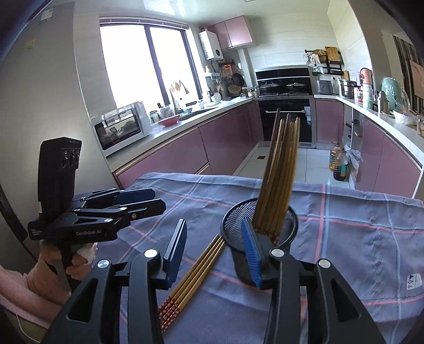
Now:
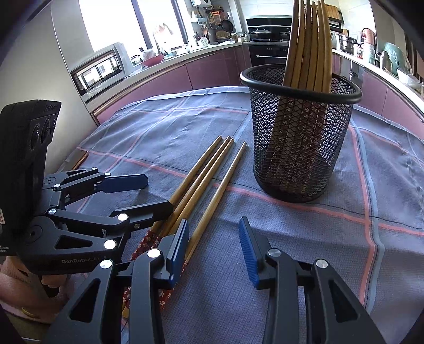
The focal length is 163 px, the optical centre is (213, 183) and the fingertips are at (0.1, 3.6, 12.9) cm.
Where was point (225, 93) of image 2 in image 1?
[226, 186]
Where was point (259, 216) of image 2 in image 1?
[232, 293]
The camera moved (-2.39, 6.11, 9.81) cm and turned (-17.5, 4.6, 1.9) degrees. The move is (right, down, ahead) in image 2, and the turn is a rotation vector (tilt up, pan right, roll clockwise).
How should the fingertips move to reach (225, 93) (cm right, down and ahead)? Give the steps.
Same point in image 1: (226, 186)
Lens distortion: too large to triangulate
Depth by eye ≈ 28.3 cm
Right of the camera ≈ 2.4 cm
Down from the camera ≈ -17.5 cm
Offset = (right, down, depth) - fingertips = (2.4, -17.5, 28.3) - (0.1, 3.6, 12.9) = (2.3, -21.1, 15.4) cm
Is that point where the fingertips would close? no
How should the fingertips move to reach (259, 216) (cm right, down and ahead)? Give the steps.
Same point in image 1: (232, 293)
Lens distortion: too large to triangulate
Depth by eye ≈ 12.6 cm
Right of the camera ≈ 3.7 cm
Down from the camera ≈ 2.7 cm
Offset = (right, down, depth) - fingertips = (3.7, 2.7, 12.6) - (0.1, 3.6, 12.9) = (3.6, -0.9, -0.3) cm
Is that point where the fingertips would close? maybe
